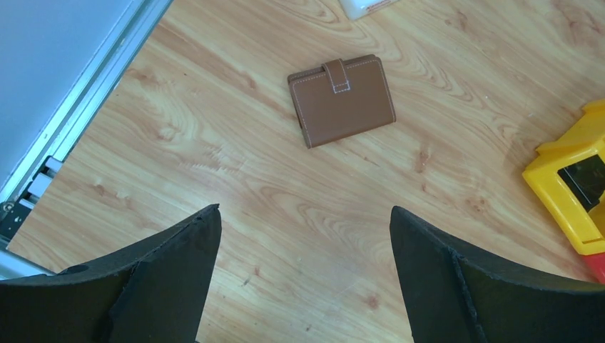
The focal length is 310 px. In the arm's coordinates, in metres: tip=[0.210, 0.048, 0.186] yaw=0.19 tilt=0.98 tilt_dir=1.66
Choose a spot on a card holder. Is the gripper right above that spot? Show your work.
Card holder: pixel (341, 100)
Where the gripper would land: (279, 204)
Gap right in the image: about 0.062 m
Gap up in the image: about 0.109 m
Image right, in the arm's axes = (cos(yaw), sin(yaw)) = (cos(0.19), sin(0.19)) = (0.982, 0.189)
Image up, in the arm's axes = (-sin(yaw), cos(yaw)) = (-0.189, 0.982)
Move = gap right * image right + gap up * image up = 0.062 * (0.982, 0.189) + 0.109 * (-0.189, 0.982) = (0.040, 0.119) m
New position = tip + move = (0.210, 0.048) + (0.040, 0.119) = (0.250, 0.167) m
Length of the move = sqrt(0.040^2 + 0.119^2) = 0.126 m
Lined up (within 0.02 m)? 0.126 >= 0.02, so no
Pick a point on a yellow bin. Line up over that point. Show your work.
Yellow bin: pixel (571, 153)
Where the gripper would land: (279, 204)
Gap right in the image: about 0.298 m
Gap up in the image: about 0.055 m
Image right, in the arm's axes = (cos(yaw), sin(yaw)) = (cos(0.19), sin(0.19)) = (0.982, 0.189)
Image up, in the arm's axes = (-sin(yaw), cos(yaw)) = (-0.189, 0.982)
Move = gap right * image right + gap up * image up = 0.298 * (0.982, 0.189) + 0.055 * (-0.189, 0.982) = (0.282, 0.110) m
New position = tip + move = (0.210, 0.048) + (0.282, 0.110) = (0.492, 0.158) m
Length of the move = sqrt(0.282^2 + 0.110^2) = 0.303 m
Lined up before moving (within 0.02 m)? 0.303 >= 0.02, so no
